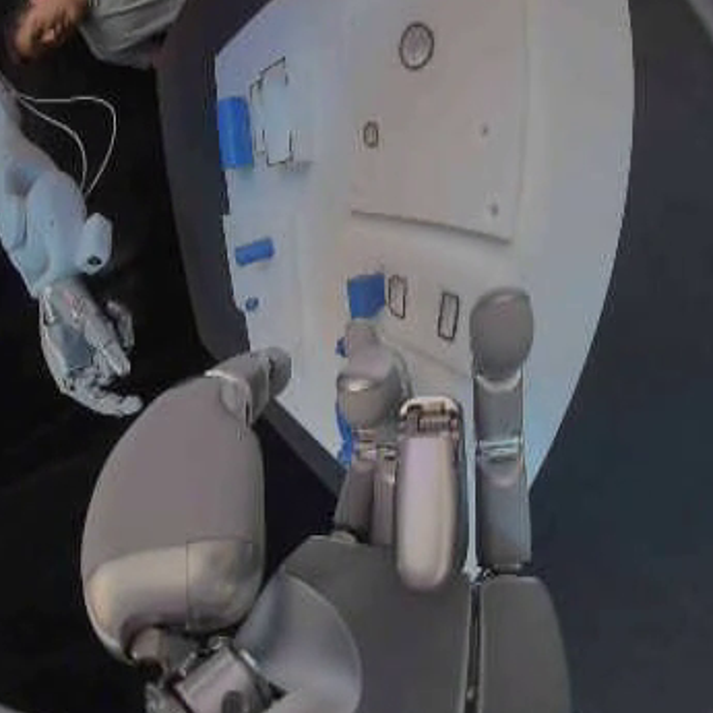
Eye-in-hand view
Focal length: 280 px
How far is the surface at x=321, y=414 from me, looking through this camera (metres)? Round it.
0.29
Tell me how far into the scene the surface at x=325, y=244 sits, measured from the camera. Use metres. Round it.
0.21
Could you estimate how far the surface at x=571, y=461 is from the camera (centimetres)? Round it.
13
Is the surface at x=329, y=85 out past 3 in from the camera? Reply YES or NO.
YES
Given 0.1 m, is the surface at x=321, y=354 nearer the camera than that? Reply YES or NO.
NO
